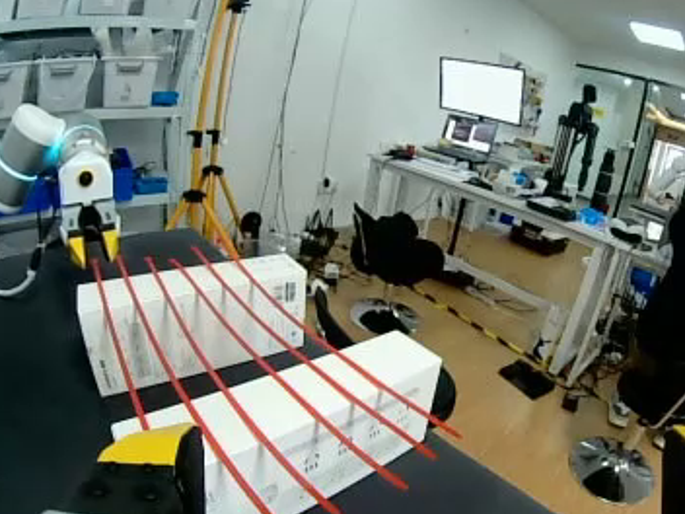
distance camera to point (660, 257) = 4 feet.
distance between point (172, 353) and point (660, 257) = 6 feet.
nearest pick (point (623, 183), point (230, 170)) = Point (230, 170).
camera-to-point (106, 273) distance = 2 feet.
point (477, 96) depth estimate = 8 feet.
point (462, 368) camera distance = 6 feet.
